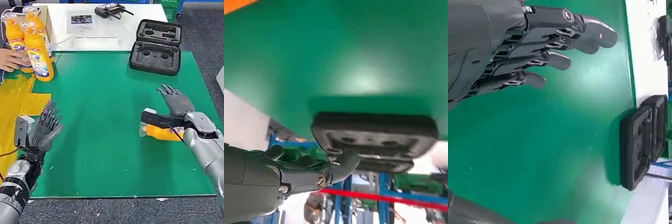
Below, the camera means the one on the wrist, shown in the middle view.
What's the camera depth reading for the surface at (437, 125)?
18.6 inches
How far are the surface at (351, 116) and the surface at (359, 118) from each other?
0.7 inches
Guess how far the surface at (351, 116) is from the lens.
18.7 inches
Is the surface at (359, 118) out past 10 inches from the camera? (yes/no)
Yes
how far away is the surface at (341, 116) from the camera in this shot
18.8 inches
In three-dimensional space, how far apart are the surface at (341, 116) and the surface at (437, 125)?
8.2 inches
